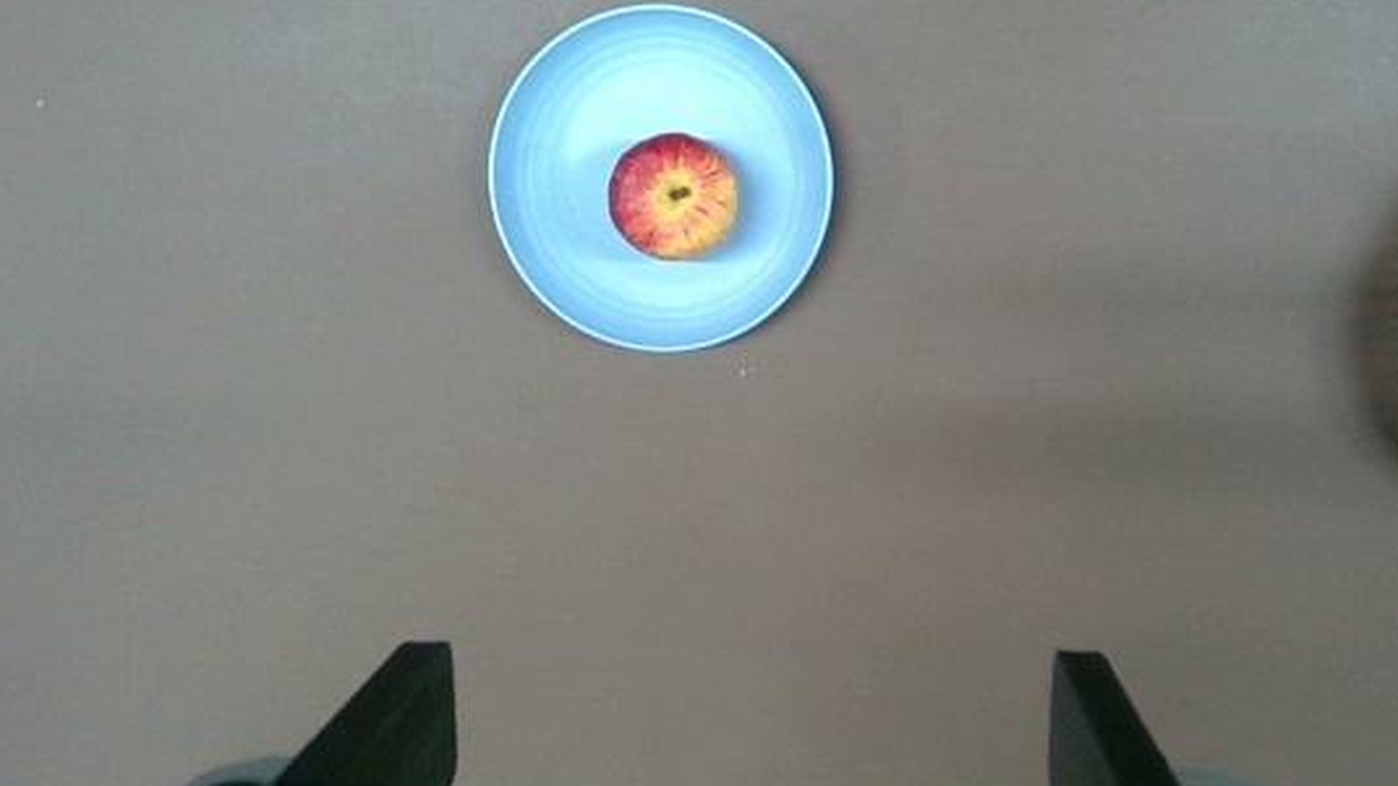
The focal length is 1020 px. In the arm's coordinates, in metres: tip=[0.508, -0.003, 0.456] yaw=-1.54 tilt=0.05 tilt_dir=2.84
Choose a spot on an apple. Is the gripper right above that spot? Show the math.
Apple: at (672, 191)
Going straight down, the gripper lands at: (815, 324)
Gap right in the picture ≈ -0.075 m
Gap up in the picture ≈ 0.082 m
Picture right, in the arm's axes = (cos(yaw), sin(yaw)) = (cos(-1.54), sin(-1.54)) = (0.031, -1.000)
Picture up, in the arm's axes = (-sin(yaw), cos(yaw)) = (1.000, 0.031)
Move = gap right × picture right + gap up × picture up = -0.075 × (0.031, -1.000) + 0.082 × (1.000, 0.031) = (0.080, 0.078) m
New position = tip + move = (0.508, -0.003) + (0.080, 0.078) = (0.588, 0.075) m
Length of the move = √(0.080² + 0.078²) = 0.112 m
Lined up (within 0.02 m)? 0.112 ≥ 0.02, so no
